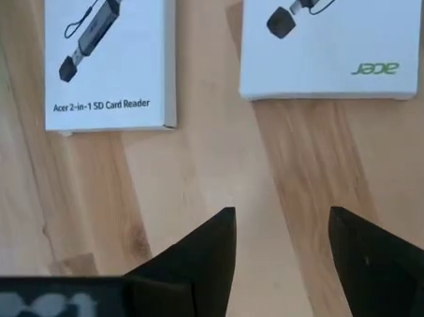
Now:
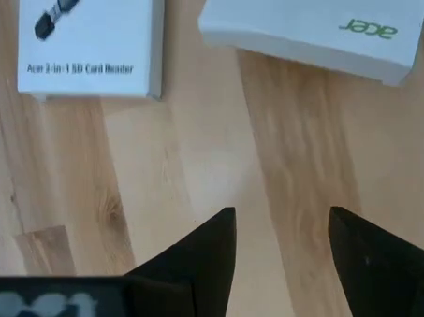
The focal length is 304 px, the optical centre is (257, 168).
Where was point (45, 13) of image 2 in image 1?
[67, 56]
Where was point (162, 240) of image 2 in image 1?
hidden
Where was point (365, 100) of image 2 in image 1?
[373, 116]
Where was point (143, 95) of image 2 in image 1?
[160, 125]
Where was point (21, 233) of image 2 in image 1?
[52, 262]
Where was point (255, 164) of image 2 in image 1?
[271, 184]
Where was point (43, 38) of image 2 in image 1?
[67, 80]
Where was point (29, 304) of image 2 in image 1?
on the gripper
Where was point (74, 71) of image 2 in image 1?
[95, 108]
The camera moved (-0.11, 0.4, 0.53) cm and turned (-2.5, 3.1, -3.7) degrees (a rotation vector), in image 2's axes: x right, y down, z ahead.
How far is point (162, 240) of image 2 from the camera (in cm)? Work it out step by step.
In image 1: hidden, so can't triangulate
Depth ≈ 17.6 cm
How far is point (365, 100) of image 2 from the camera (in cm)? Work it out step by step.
In image 1: (373, 116)
Lens distortion: small
Corrected for the turn = (373, 116) rotated by (2.5, -3.1, 3.7) degrees = (359, 110)
Parallax in y = 110 - 100 = 10 px
Pixels from centre = 110 - 168 = -58 px
Depth = (focal length · move down - pixels from centre · move ahead) / parallax = (304 · 0.4 - (-58) · 0.53) / 10 = (121.6 - (-30.74)) / 10 = 152.34 / 10 = 15.2 cm
